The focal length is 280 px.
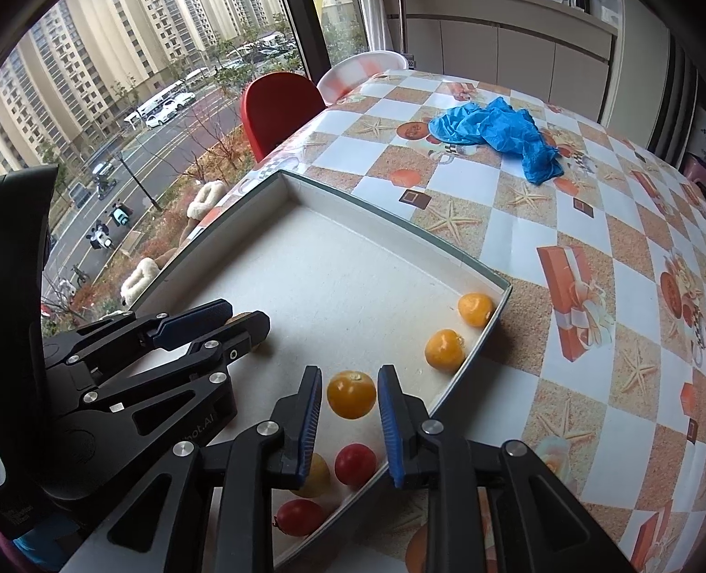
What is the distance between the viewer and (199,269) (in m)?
0.215

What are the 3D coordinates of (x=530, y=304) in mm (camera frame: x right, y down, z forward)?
(121, 11, 165)

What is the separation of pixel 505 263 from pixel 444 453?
165 mm

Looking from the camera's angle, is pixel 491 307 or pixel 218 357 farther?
pixel 491 307

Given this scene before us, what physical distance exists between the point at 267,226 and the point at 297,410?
0.191 metres

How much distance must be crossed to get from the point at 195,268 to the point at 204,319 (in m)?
0.082

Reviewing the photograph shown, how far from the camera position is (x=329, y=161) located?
283 millimetres

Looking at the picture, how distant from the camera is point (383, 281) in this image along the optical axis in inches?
7.52

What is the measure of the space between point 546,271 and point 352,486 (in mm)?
195

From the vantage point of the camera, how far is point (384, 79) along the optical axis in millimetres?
413

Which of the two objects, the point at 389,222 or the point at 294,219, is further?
the point at 294,219

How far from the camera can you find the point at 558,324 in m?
0.154

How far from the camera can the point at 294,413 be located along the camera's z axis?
8.1 cm

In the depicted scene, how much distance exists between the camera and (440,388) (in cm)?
14.7

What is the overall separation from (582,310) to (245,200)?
0.923ft

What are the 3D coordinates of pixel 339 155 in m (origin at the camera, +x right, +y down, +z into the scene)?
(-0.014, -0.146, 0.288)

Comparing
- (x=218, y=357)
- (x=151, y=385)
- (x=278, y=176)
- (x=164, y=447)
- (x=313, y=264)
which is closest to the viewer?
(x=164, y=447)

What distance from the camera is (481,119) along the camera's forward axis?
0.274m

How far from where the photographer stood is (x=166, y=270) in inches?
7.50

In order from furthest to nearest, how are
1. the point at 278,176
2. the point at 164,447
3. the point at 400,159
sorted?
the point at 400,159, the point at 278,176, the point at 164,447

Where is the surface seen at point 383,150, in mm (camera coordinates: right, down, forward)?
(33, -149, 284)

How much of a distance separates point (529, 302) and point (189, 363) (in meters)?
0.201

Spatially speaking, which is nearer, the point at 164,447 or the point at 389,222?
the point at 164,447
